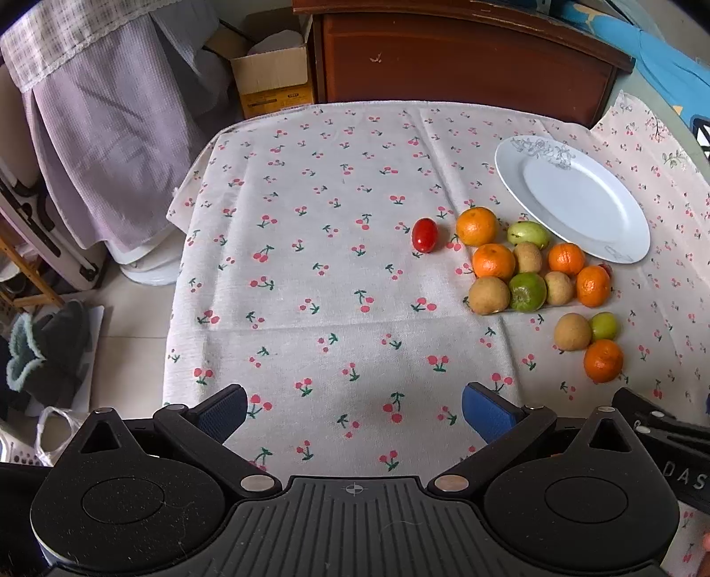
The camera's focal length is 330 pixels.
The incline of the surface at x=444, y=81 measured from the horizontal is 89 deg.
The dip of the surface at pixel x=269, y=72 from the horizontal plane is 81 deg.
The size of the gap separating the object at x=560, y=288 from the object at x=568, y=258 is 15 mm.
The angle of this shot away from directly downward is 34 deg.
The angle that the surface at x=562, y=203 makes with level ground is 1 deg.
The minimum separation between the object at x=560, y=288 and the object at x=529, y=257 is 9 mm.
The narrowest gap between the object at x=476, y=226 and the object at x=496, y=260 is 10 mm.
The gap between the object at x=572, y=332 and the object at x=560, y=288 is 17 mm.
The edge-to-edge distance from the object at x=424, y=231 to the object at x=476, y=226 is 16 mm.
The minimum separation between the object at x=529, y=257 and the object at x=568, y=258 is 14 mm.
